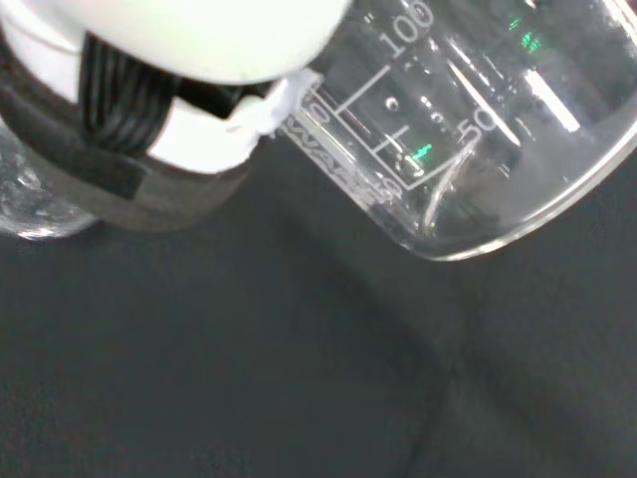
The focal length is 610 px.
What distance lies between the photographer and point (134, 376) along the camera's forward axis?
0.24 m

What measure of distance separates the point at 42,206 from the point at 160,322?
63 millimetres

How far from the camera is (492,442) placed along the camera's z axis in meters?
0.33

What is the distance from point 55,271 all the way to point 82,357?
0.03 metres

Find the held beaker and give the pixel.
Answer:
(468, 129)

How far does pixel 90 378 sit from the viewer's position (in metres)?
0.23

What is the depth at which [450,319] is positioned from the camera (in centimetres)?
33.1

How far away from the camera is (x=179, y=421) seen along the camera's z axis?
24.2 centimetres

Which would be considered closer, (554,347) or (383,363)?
(383,363)

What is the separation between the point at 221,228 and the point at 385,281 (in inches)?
3.64

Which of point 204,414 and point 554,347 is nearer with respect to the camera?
point 204,414

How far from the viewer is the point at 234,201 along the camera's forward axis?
10.97 inches

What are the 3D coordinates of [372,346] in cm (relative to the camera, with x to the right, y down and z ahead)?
(2.5, 5.2, 30.0)

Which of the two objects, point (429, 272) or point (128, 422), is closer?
point (128, 422)

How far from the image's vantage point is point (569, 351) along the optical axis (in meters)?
0.38

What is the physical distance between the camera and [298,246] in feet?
0.95

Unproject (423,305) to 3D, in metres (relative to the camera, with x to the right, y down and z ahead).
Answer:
(0.054, 0.035, 0.324)

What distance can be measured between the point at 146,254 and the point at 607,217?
1.081 ft
